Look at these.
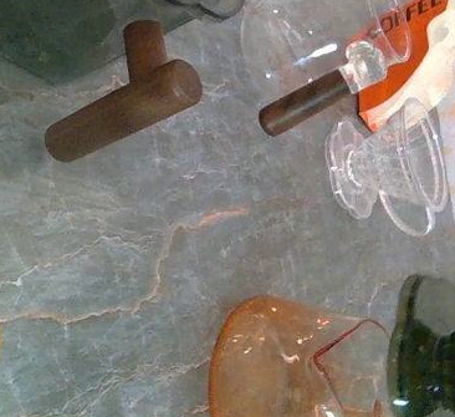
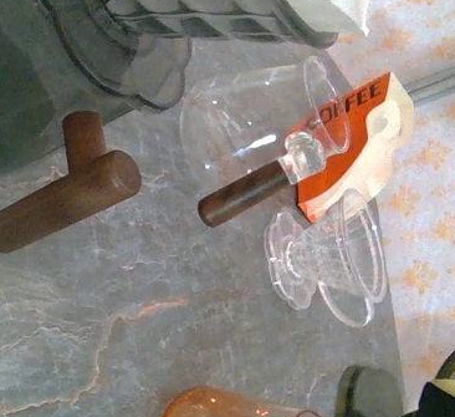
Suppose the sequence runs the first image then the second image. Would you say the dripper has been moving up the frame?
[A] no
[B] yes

[A]

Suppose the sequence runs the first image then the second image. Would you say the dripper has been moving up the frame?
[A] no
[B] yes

[A]

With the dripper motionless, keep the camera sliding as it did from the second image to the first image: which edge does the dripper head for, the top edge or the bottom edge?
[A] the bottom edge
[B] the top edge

[B]

